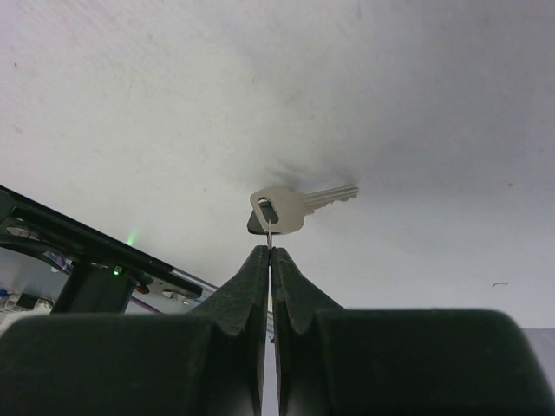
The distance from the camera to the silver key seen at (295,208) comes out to 16.6 cm.
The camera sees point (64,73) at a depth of 13.8 cm.
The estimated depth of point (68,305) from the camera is 29.9 cm.
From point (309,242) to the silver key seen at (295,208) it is 7.3 cm.
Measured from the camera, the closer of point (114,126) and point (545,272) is point (114,126).
